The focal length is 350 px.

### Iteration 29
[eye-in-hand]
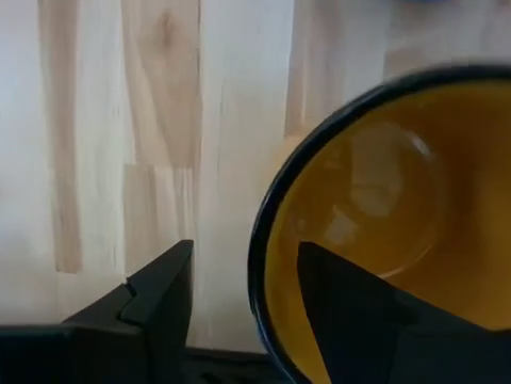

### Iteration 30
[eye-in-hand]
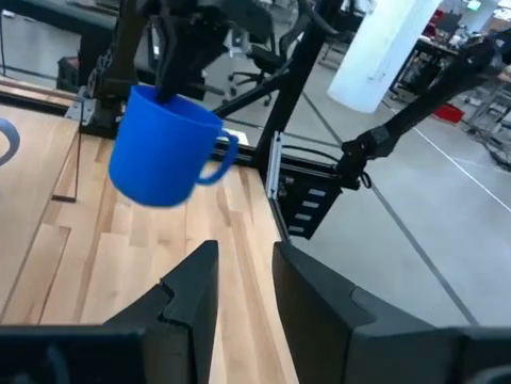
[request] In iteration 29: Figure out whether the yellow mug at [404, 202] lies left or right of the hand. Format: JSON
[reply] {"estimate": "right"}
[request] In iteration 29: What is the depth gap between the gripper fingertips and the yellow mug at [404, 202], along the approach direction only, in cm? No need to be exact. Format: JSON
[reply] {"estimate_cm": 7}
